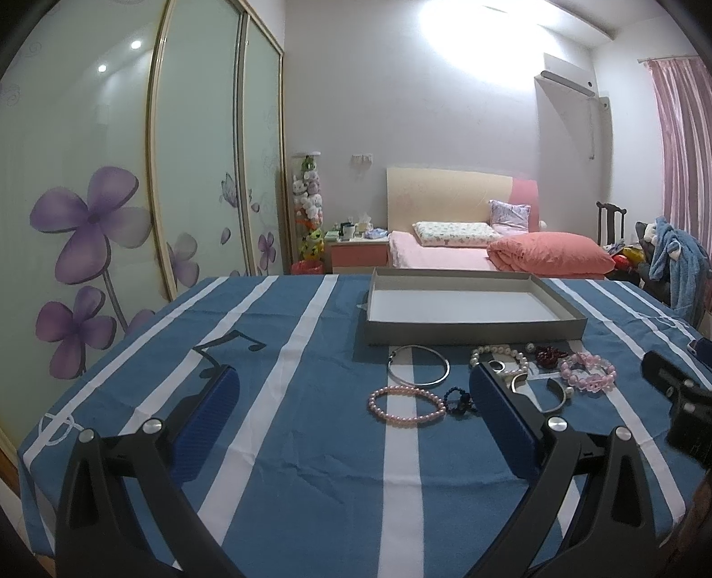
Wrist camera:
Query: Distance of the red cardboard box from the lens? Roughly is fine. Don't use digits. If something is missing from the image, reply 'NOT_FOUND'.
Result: NOT_FOUND
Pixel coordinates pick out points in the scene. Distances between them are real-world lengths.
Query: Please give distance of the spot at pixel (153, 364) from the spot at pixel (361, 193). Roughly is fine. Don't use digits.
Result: Two hundred twenty-four centimetres
